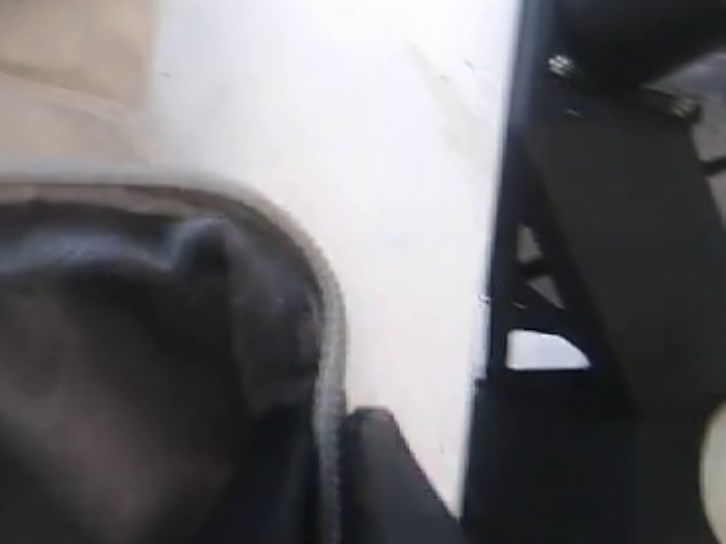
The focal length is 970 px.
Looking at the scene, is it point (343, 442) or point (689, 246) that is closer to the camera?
point (343, 442)

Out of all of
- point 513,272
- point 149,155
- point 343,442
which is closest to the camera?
point 343,442

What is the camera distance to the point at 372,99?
0.42 meters

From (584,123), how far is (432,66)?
0.08 m

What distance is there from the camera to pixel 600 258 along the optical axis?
0.48 m

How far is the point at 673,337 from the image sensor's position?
52.5cm

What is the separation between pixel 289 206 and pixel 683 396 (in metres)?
0.27

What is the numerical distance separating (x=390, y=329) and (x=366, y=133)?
0.278 feet

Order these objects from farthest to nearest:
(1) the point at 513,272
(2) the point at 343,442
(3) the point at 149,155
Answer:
(1) the point at 513,272 > (3) the point at 149,155 > (2) the point at 343,442

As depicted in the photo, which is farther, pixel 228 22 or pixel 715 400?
pixel 715 400

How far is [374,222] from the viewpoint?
16.08 inches

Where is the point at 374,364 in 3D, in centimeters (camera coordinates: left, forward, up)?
(-0.5, 39.3, -3.7)

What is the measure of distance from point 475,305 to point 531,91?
0.10 m

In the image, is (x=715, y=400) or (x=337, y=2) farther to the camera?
(x=715, y=400)

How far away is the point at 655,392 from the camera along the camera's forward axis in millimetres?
532

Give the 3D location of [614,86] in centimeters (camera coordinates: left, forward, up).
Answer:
(-11.7, 45.9, 8.7)

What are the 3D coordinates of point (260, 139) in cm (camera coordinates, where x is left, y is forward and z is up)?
(4.2, 39.4, 5.4)

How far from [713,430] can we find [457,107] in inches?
9.78

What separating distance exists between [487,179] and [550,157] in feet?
0.12

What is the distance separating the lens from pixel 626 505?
0.53 m

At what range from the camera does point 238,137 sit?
390 millimetres

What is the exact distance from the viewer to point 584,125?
46.4 cm

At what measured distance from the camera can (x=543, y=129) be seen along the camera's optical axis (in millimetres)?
452
